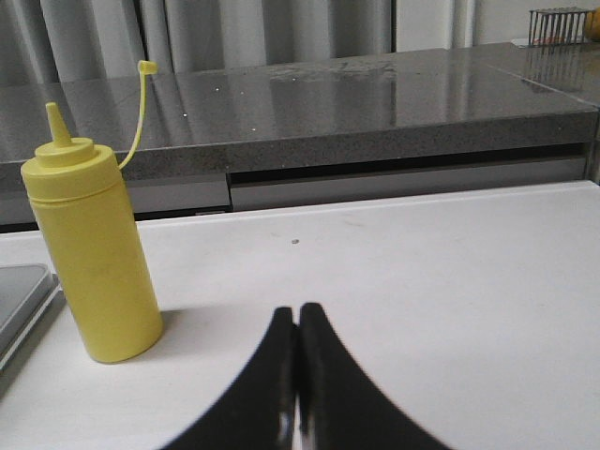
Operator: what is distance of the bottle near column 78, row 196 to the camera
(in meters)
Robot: 0.31 meters.
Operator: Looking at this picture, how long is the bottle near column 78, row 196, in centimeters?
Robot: 20 centimeters.
